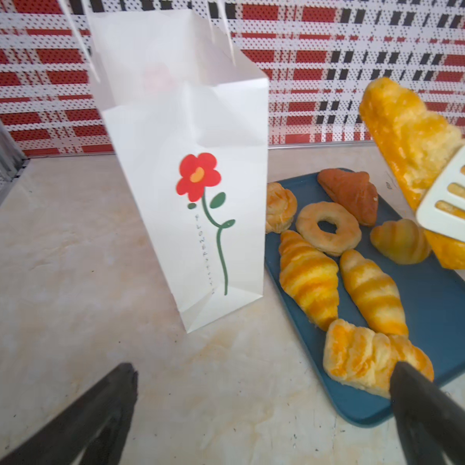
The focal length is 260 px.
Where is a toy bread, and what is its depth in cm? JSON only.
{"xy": [309, 281], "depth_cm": 33.8}
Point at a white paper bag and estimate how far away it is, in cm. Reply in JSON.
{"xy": [180, 97], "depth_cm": 16.3}
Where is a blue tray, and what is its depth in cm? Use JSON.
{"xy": [457, 328], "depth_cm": 35.4}
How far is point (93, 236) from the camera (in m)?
0.421
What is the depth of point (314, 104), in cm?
63.4
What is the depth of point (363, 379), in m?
0.274
